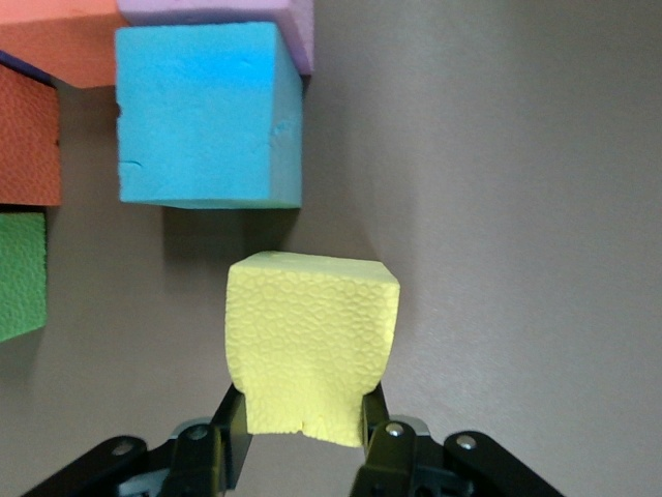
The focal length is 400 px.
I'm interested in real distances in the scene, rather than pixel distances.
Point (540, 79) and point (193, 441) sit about 20.7 cm from each other.
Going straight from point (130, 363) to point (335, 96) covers 17.3 cm.
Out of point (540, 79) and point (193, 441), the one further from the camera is point (540, 79).
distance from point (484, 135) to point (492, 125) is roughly 0.6 cm
